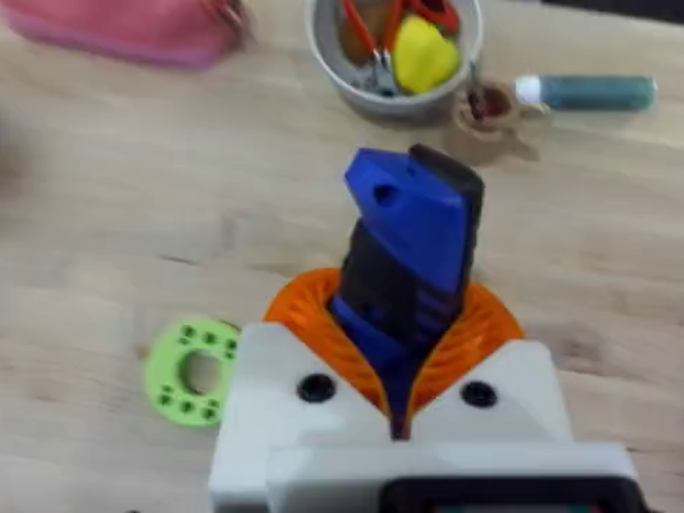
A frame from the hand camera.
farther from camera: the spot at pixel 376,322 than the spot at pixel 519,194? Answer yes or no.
no
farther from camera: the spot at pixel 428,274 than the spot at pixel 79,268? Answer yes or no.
no
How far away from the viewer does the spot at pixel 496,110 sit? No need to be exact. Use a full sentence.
The camera is separated from the spot at pixel 496,110 by 44 centimetres.
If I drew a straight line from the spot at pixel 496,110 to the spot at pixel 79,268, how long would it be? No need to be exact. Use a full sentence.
The direct distance between the spot at pixel 496,110 and the spot at pixel 79,268 works out to 39 centimetres.
